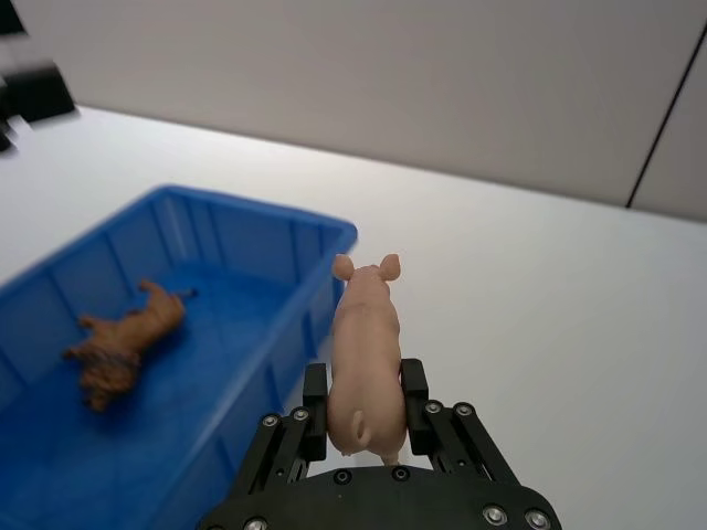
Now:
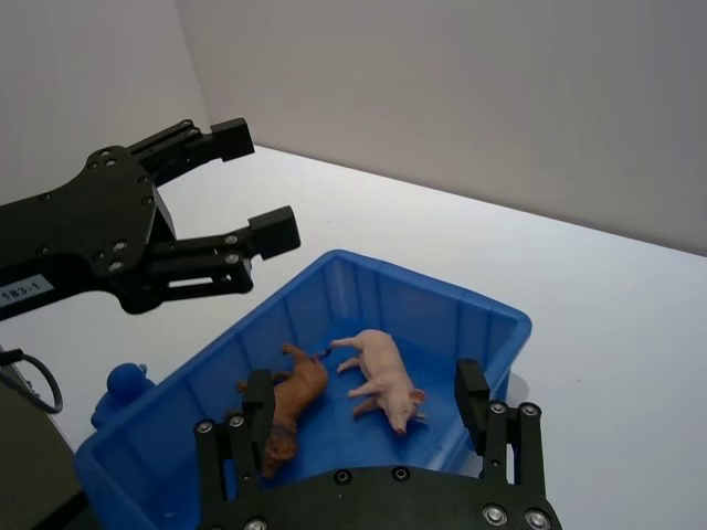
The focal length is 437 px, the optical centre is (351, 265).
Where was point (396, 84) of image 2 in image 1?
[230, 34]
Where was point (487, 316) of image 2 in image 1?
[318, 231]
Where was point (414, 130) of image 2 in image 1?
[254, 84]
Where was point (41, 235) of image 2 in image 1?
out of view
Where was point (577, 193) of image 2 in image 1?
[406, 138]
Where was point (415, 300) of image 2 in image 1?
[251, 228]
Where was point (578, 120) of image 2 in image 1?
[400, 68]
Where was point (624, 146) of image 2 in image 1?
[439, 91]
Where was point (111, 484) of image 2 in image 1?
out of view
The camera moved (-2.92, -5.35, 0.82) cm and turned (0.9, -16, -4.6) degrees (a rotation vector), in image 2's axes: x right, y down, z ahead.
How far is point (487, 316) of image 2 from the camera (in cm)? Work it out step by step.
Match in image 1: (318, 231)
Lens distortion: small
Corrected for the turn = (318, 231) rotated by (-0.9, 16, 4.6) degrees = (444, 240)
Parallax in y = 240 - 316 = -76 px
Pixels from centre = 240 - 265 = -25 px
Depth = (focal length × move down - pixels from centre × move ahead) / parallax = (437 × (-5.35) - (-25) × 0.82) / (-76) = (-2337.95 - (-20.5)) / (-76) = -2317.45 / (-76) = 30.5 cm
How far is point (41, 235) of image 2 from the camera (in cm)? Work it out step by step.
Match in image 1: out of view, so can't triangulate
Depth ≈ 17.1 cm
